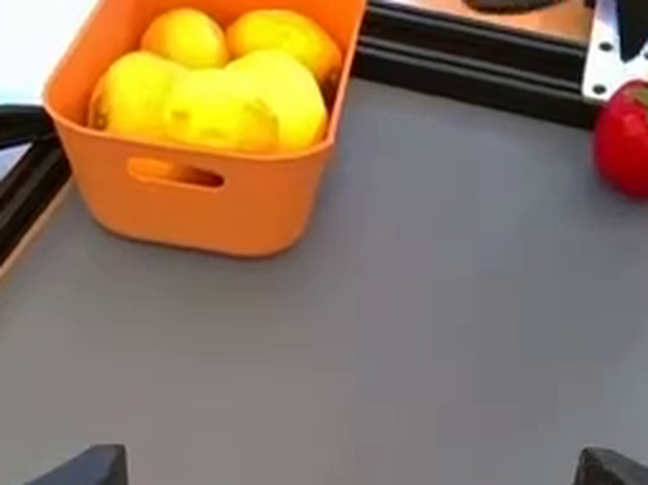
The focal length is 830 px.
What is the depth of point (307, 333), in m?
0.411
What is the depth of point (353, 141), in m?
0.511
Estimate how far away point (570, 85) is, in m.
0.531
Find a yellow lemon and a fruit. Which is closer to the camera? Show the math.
Yellow lemon: pixel (218, 116), depth ≈ 40.8 cm
Fruit: pixel (184, 37), depth ≈ 48.4 cm
Comparison: 40.8 < 48.4
Closer: yellow lemon
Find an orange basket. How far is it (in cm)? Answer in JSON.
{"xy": [179, 195], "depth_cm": 40.7}
